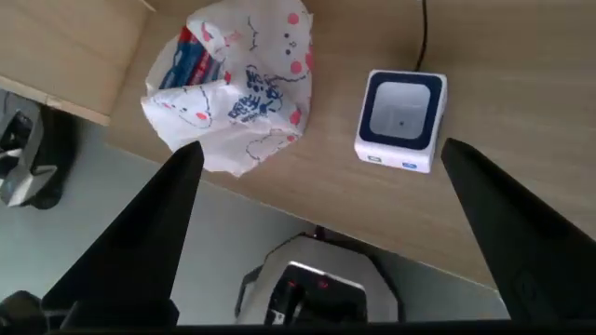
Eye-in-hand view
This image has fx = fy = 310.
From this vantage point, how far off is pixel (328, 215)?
44cm.
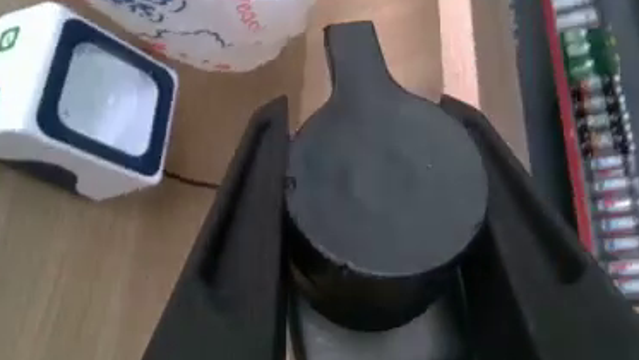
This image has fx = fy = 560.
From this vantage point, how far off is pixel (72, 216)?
40cm.
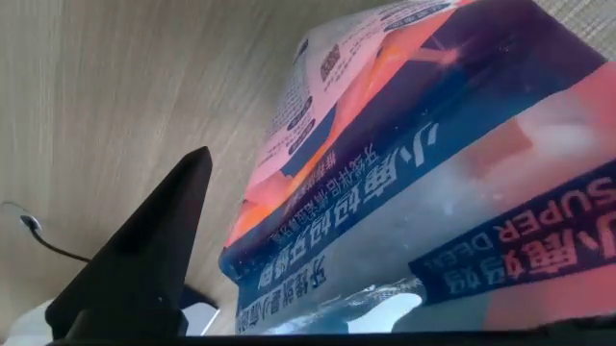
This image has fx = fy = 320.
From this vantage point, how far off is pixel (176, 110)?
26cm.
